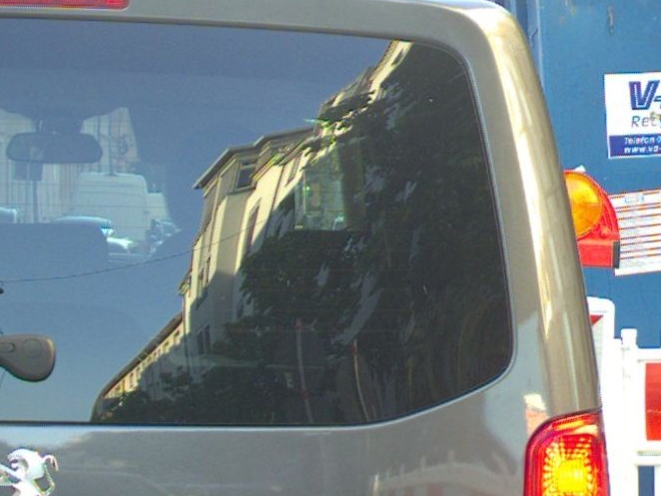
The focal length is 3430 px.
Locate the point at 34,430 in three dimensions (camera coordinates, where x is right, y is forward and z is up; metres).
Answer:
(-0.43, 4.97, -0.26)

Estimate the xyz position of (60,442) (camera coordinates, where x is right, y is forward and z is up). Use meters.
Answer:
(-0.39, 4.95, -0.28)

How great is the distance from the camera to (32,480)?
16.2ft

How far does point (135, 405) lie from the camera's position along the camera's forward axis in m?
5.00

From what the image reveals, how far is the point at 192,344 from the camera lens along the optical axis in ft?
16.4

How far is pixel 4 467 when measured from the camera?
4931 mm

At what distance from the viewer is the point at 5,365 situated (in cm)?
494

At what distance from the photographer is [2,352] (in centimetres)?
492

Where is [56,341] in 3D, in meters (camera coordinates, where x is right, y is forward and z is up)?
(-0.39, 4.89, -0.13)

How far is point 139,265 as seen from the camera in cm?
500

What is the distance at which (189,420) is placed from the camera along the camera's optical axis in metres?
5.02

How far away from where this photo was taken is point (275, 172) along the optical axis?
5.05 metres
